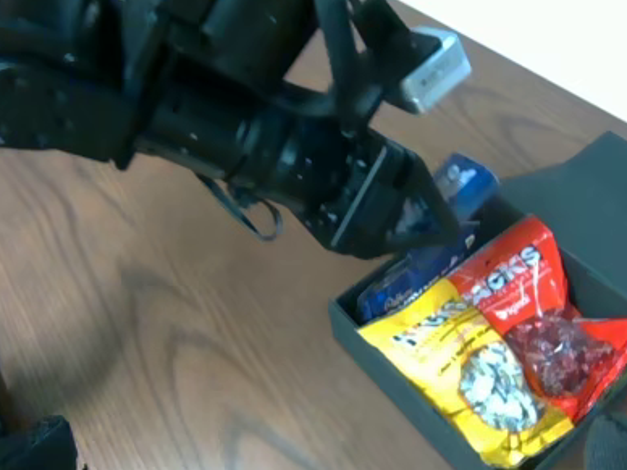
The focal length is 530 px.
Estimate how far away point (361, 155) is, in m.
0.282
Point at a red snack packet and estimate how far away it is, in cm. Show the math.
Position in the image: (574, 349)
Edges: (477, 253), (618, 377)
Size in pixels = √((618 − 477)² + (377 − 253)²) = 188 px
True size ≈ 14.8 cm
Distance from the camera = focal length × true size / size in pixels = 530 × 14.8 / 188 = 41.7 cm
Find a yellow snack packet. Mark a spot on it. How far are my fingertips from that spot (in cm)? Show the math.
Where the fingertips would meet: at (321, 456), depth ≈ 9.5 cm
Yellow snack packet: at (437, 339), depth ≈ 40.9 cm
Ahead = object depth − fingertip depth = 40.9 − 9.5 = 31.4 cm
Right of the fingertips ≈ 8.9 cm
Down from the fingertips ≈ 2.5 cm
Total distance = √(ahead² + right² + down²) = √(31.4² + 8.9² + 2.5²) = 32.7 cm
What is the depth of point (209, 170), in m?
0.263
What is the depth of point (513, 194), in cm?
49.2
